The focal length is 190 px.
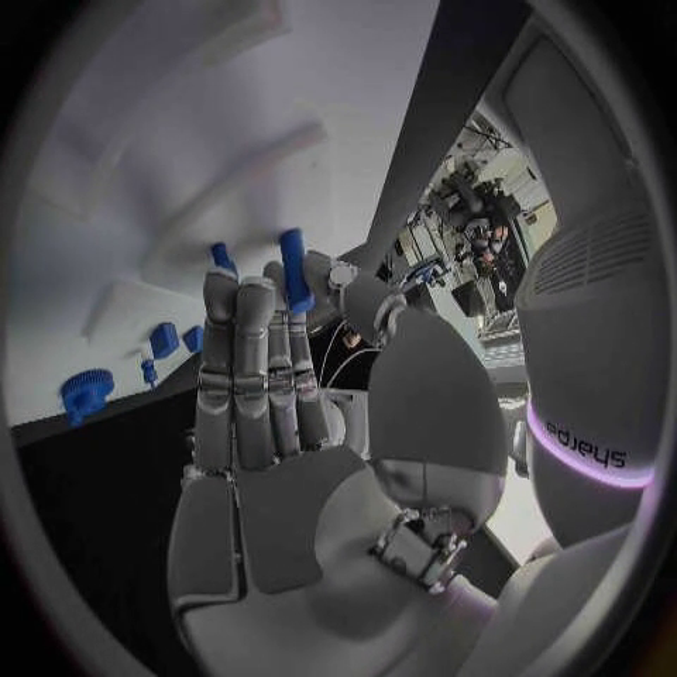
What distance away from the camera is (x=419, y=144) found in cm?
10.3

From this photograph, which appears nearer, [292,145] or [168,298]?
[292,145]

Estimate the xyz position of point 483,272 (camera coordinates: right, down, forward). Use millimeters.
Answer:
(2102, -722, 2119)

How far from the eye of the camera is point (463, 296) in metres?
2.739

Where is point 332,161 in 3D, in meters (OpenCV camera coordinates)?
(-0.001, -0.078, 0.088)

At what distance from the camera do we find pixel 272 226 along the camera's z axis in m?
0.109

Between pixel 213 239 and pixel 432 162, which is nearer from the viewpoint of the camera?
pixel 213 239

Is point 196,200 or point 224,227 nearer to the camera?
point 196,200

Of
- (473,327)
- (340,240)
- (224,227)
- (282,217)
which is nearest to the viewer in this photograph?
(224,227)

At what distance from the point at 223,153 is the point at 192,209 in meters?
0.026

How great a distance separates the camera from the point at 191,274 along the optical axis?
9.6cm

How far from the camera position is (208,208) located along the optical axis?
68 mm

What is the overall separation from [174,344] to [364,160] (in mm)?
171

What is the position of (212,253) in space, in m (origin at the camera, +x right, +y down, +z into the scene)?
(-0.068, -0.038, 0.090)

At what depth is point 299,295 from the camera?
0.372ft

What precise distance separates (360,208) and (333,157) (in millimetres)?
69

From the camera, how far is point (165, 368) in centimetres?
21.3

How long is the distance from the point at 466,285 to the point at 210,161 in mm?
3536

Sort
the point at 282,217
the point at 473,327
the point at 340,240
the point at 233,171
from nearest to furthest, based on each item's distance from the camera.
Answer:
the point at 233,171, the point at 282,217, the point at 340,240, the point at 473,327

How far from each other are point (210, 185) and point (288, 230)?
0.213ft

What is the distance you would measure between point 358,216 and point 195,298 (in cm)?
15.2

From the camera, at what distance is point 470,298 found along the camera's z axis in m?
2.634

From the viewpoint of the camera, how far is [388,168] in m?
0.117
